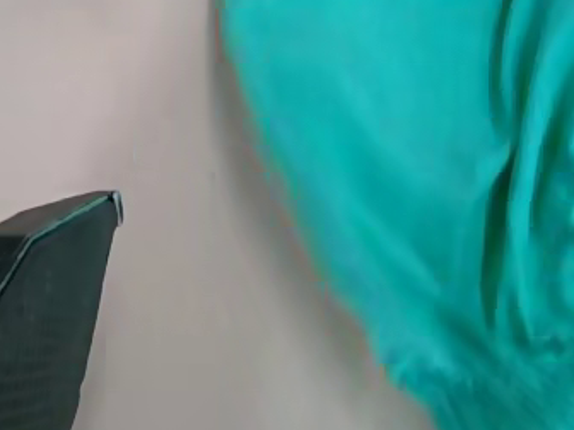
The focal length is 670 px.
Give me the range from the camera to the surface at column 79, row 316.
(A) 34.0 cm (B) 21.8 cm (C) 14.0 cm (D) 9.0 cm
D
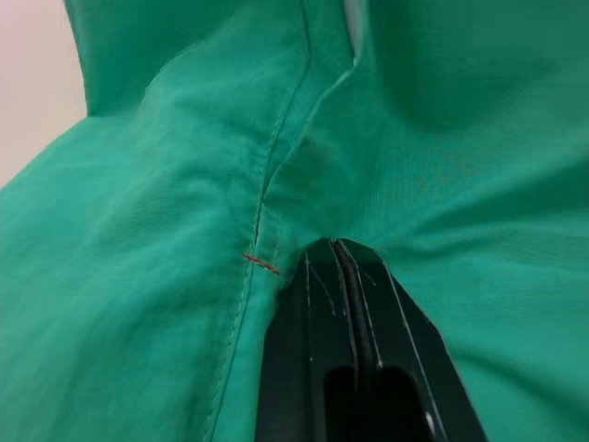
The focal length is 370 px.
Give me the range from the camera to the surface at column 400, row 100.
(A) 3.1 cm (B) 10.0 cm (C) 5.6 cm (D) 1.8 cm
B
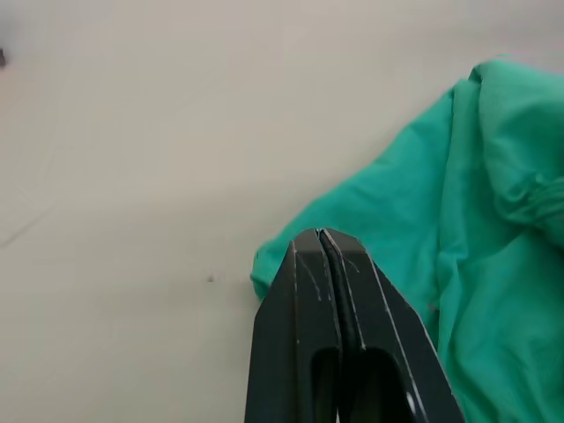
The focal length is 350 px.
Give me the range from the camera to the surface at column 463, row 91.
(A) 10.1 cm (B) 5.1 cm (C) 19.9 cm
C
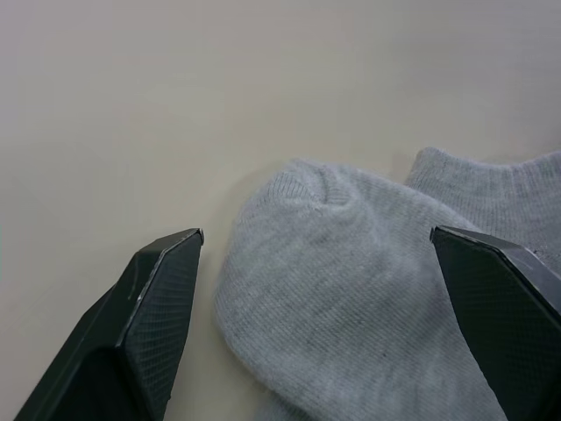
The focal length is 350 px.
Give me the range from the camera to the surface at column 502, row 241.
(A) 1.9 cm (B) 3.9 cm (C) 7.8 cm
C
